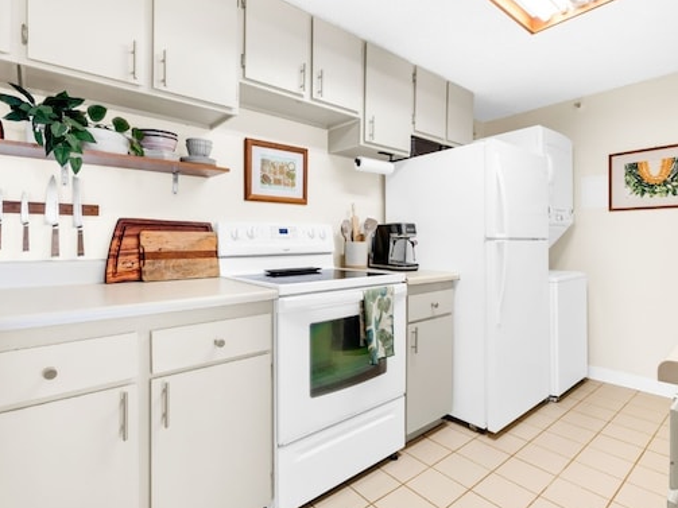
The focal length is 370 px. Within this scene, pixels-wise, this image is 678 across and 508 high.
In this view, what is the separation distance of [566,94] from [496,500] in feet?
9.93

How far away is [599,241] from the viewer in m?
3.12

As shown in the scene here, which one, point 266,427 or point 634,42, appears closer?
point 266,427

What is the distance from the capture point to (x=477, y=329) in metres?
2.24

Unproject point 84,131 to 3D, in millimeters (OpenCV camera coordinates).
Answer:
(-959, -461, 1345)

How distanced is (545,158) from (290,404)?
2342 mm

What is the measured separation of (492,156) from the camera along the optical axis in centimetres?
216

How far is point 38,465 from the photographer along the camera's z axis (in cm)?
100

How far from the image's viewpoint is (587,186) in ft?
10.4

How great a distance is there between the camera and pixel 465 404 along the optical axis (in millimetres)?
2317

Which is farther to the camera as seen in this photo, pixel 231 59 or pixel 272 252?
pixel 272 252

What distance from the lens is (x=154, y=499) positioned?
1.20m

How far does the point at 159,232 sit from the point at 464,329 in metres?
1.79

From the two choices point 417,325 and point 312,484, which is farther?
point 417,325

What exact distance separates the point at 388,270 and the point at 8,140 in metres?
1.87

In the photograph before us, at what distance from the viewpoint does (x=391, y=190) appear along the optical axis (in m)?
2.70

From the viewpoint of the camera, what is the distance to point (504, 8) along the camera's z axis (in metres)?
1.79

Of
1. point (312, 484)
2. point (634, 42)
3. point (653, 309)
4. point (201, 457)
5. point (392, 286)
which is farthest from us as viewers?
point (653, 309)

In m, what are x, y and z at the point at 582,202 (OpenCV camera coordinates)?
(2.02, -0.43, 3.19)

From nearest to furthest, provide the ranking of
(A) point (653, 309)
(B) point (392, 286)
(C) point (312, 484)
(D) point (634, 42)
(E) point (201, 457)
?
(E) point (201, 457) → (C) point (312, 484) → (B) point (392, 286) → (D) point (634, 42) → (A) point (653, 309)

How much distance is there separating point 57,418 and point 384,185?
2309 millimetres

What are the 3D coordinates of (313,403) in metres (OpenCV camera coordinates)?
(-0.11, 0.62, 1.56)

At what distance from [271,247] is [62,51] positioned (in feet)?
3.94
